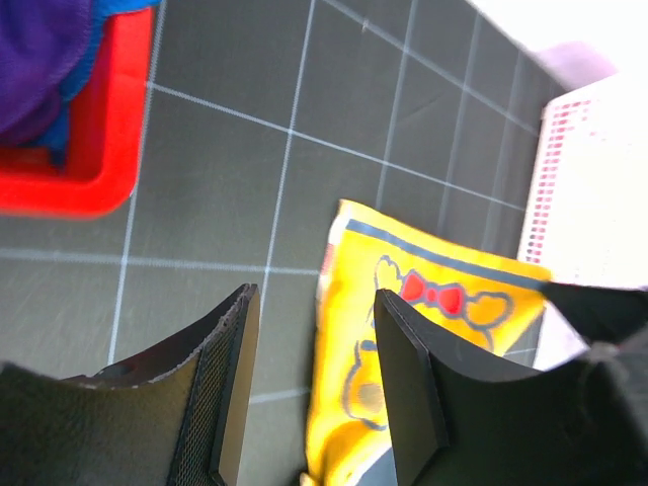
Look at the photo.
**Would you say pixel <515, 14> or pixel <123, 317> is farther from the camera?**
Between pixel <515, 14> and pixel <123, 317>, the one lying at greater depth is pixel <515, 14>.

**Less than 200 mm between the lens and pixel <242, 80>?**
No

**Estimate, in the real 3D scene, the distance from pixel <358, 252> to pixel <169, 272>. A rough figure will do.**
The direct distance between pixel <358, 252> and pixel <169, 272> works out to 168 mm.

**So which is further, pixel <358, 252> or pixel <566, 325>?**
Out of pixel <358, 252> and pixel <566, 325>, the one further from the camera is pixel <566, 325>.

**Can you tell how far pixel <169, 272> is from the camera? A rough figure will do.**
The distance from the camera to pixel <169, 272> is 265 mm.

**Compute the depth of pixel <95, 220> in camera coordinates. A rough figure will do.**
The camera is separated from pixel <95, 220> by 232 mm.

